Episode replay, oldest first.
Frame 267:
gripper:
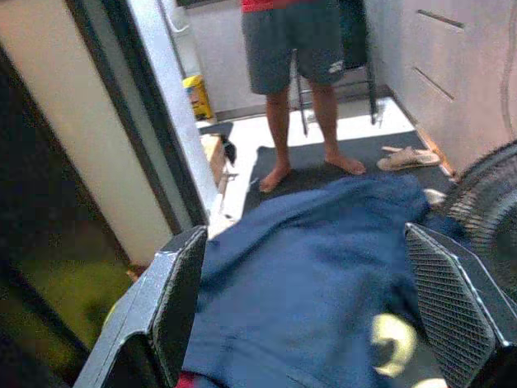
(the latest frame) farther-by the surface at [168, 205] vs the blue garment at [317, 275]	27.9 inches.
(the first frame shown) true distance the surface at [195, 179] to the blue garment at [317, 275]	34.2 inches.
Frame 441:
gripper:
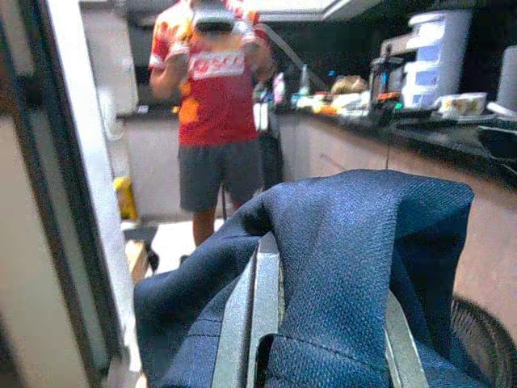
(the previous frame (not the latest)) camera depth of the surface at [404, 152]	50.0 inches.
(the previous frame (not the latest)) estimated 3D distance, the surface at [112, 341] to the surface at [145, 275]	0.7 inches.
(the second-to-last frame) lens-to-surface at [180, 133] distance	38.8 inches.
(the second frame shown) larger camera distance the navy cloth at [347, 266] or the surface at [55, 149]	The surface at [55, 149].
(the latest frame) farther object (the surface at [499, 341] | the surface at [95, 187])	The surface at [95, 187].
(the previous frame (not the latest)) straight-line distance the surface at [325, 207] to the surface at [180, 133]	30.8 inches.
